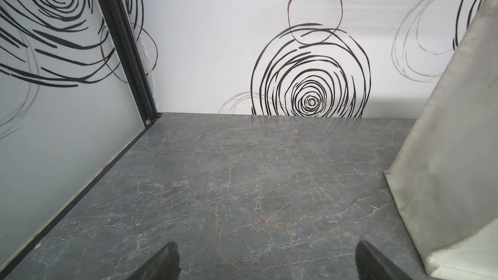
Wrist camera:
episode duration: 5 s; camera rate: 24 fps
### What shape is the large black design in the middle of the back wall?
Roughly circular, with concentric rings

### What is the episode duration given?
5 s

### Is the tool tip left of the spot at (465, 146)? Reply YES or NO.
YES

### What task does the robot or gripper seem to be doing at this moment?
No clear task is visible, as the gripper is just open over a mostly empty surface.

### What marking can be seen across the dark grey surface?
It has thin, lighter, marble-like veins running across it.

